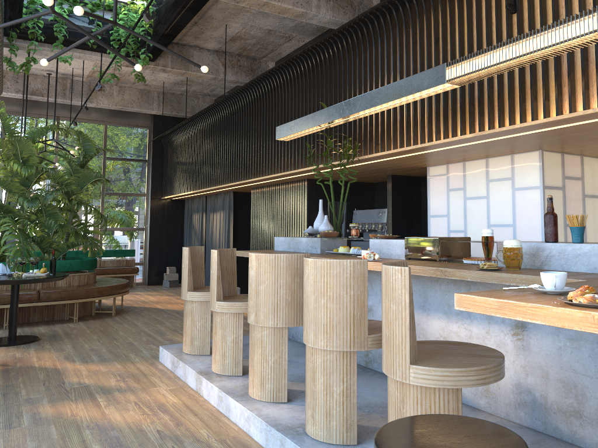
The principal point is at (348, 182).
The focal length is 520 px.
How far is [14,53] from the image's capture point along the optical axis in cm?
712

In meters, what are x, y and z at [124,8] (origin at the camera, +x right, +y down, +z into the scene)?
(-3.23, -2.51, 7.45)

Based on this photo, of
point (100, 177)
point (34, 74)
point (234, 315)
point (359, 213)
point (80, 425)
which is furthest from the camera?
point (34, 74)

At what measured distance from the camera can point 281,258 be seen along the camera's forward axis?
136 inches

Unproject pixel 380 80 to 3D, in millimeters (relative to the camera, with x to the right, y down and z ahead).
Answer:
(327, -1047, 5326)

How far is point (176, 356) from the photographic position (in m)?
4.67

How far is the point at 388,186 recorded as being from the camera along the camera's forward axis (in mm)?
7077

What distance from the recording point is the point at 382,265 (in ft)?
7.81

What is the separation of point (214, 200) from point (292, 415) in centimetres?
806

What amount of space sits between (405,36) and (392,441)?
420 centimetres

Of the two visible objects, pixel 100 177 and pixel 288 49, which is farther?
pixel 288 49

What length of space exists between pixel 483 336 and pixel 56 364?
13.3 ft

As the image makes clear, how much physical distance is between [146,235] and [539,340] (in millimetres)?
11014

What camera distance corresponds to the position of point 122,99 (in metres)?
11.4

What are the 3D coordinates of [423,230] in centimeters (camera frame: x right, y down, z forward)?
(104, 66, 723)

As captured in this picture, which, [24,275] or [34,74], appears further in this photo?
[34,74]

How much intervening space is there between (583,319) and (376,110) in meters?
3.26

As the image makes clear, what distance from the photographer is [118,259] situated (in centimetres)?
1193

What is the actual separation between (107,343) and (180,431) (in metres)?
3.08

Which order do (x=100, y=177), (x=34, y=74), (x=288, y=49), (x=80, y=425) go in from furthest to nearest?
(x=34, y=74) → (x=288, y=49) → (x=100, y=177) → (x=80, y=425)

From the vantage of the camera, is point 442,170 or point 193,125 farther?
point 193,125

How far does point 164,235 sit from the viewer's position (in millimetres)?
12323

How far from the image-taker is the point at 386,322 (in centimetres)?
229
